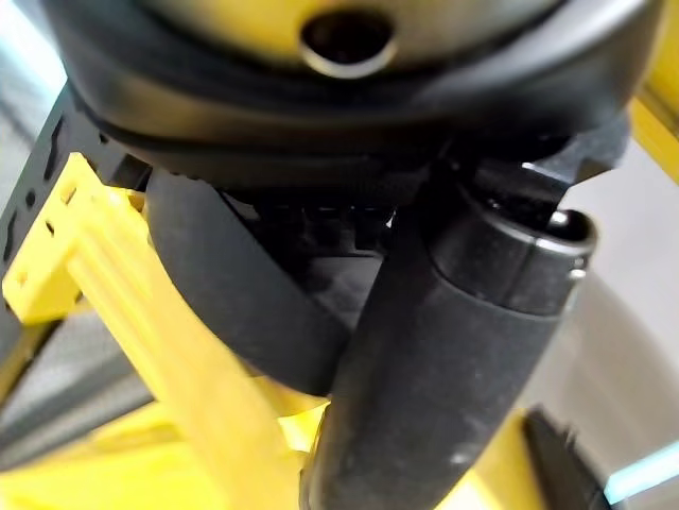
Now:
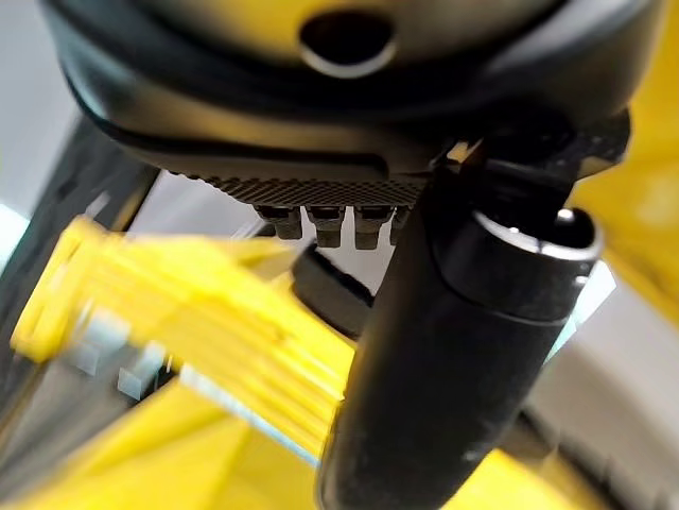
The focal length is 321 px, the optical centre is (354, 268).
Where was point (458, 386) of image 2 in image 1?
on the gripper
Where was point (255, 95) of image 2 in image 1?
on the gripper
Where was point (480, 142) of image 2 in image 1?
on the gripper
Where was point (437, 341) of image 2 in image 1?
on the gripper
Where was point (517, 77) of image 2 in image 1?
on the gripper
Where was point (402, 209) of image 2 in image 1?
on the gripper
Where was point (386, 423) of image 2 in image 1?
on the gripper
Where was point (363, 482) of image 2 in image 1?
on the gripper
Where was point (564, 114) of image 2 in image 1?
on the gripper
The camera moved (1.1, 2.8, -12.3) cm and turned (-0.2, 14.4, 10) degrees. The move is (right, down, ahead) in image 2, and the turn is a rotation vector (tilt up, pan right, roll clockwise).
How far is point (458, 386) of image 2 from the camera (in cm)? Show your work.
In image 1: it moves with the camera, so can't triangulate
Depth by eye ≈ 6.7 cm
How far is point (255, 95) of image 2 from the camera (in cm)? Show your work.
In image 1: it moves with the camera, so can't triangulate
Depth by eye ≈ 4.9 cm
